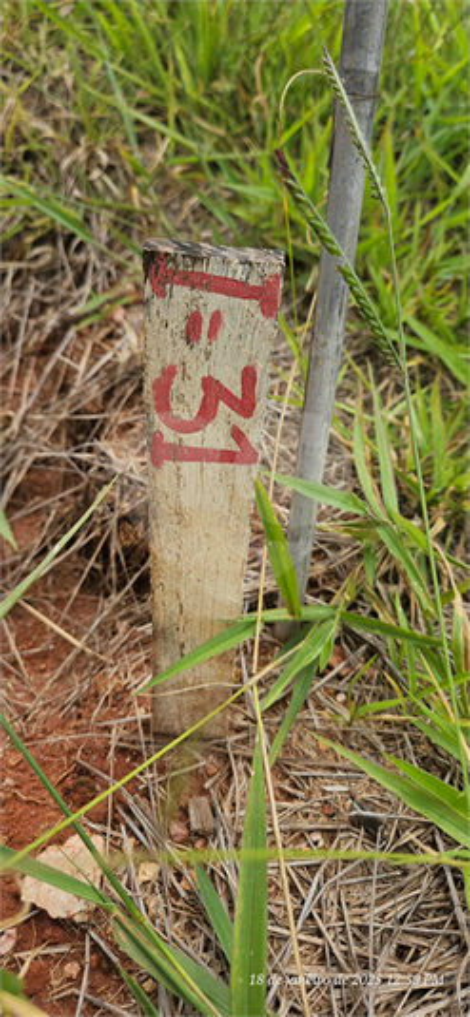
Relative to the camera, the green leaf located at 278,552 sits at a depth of 0.64 m.
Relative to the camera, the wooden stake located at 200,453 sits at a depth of 0.57 m.
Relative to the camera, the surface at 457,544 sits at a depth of 0.76 m.
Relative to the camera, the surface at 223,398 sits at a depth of 0.55 m.
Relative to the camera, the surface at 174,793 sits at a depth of 0.64 m.
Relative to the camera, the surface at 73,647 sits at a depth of 0.77 m.
